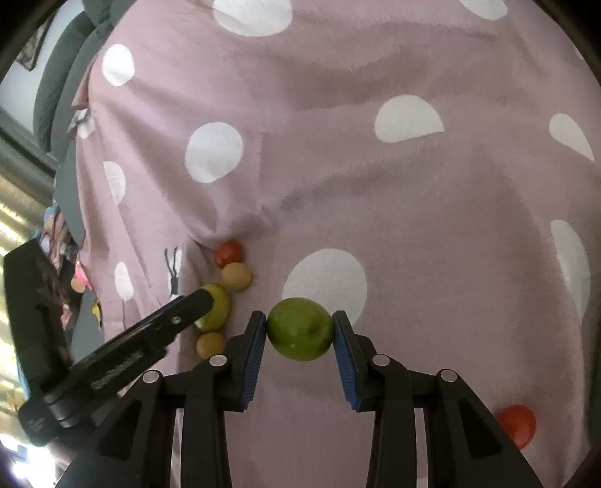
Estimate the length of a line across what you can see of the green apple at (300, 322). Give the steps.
True size ≈ 3.2 cm
Endpoints: (300, 297), (300, 361)
Apparent size = 361 − 297 = 64 px
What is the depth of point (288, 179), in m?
0.184
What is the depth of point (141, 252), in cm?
27.2
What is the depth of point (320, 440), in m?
0.119
